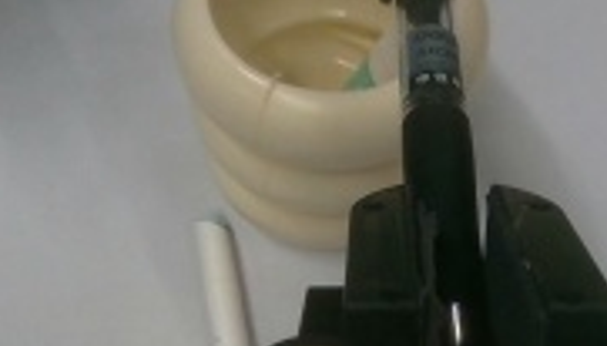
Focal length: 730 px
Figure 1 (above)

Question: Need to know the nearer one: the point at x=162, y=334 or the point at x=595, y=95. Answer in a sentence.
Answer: It's the point at x=162, y=334.

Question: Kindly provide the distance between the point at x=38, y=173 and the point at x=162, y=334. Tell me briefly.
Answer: 9.1cm or so.

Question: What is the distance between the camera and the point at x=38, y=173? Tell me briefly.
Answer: About 31.7cm.

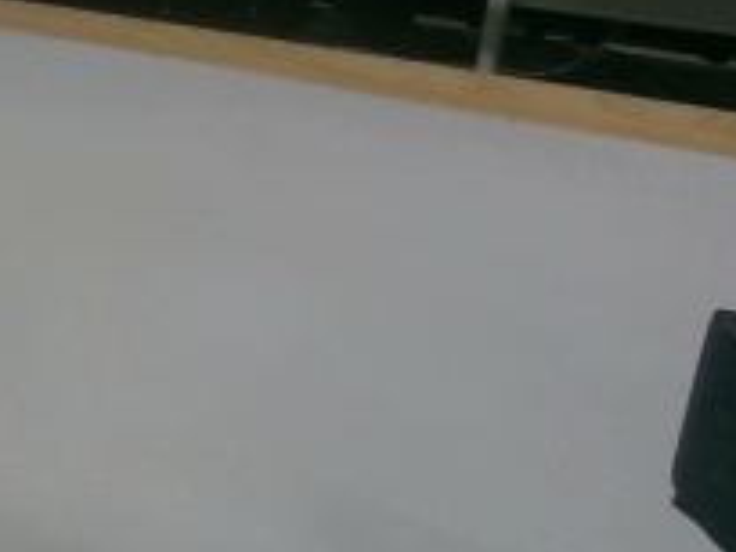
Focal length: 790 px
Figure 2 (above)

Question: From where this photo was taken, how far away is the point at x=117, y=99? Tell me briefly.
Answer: Approximately 39.4cm.

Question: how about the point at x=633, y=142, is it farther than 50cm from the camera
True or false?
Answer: false

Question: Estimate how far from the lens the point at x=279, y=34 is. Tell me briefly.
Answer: Roughly 201.4cm from the viewpoint.

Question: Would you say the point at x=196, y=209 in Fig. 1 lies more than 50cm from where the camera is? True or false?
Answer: false

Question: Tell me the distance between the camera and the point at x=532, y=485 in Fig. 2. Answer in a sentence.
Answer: The depth is 22.4cm.

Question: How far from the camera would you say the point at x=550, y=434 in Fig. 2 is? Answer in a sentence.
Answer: I'd say 23.9cm.

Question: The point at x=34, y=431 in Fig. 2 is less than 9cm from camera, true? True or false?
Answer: false

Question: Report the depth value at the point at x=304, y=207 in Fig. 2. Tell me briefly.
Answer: Roughly 32.3cm from the viewpoint.

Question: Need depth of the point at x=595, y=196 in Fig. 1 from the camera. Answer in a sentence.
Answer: It's 30.2cm away.

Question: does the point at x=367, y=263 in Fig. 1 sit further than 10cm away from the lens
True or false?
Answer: false

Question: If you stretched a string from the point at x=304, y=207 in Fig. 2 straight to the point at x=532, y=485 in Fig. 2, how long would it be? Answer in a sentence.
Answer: The distance is about 14.8cm.

